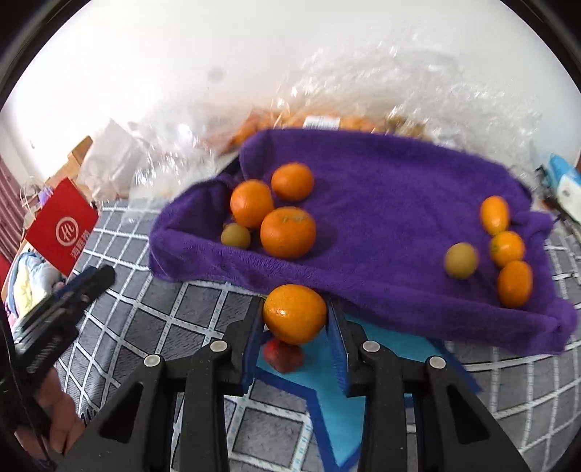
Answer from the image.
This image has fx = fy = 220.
[INFO] depth margin the spot at (x=412, y=89) over the red fruit near (x=282, y=357) (m): 0.126
[INFO] depth margin the green fruit near (x=235, y=235) over the blue star-shaped mat near (x=334, y=410) (m): 0.068
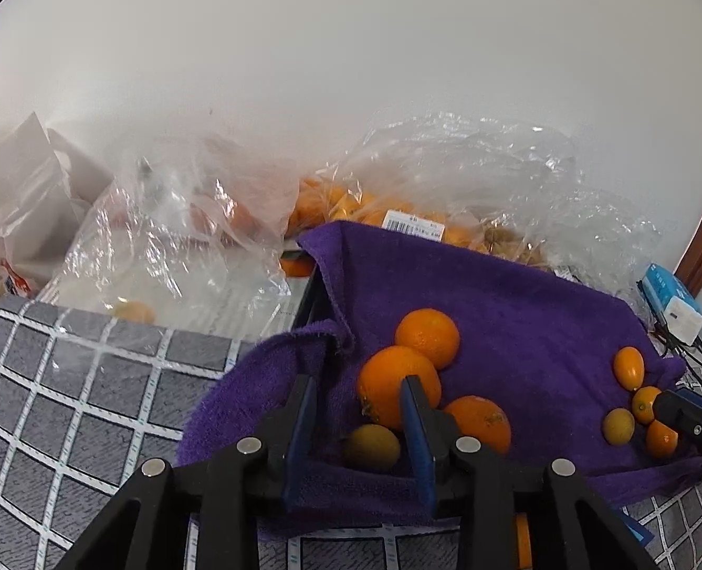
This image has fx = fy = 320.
[INFO] depth margin the spot at (x=454, y=92) over the small greenish fruit near (x=372, y=448) (m): 0.180
[INFO] depth margin the spot at (x=374, y=27) over the spot at (x=181, y=281) (m): 0.072
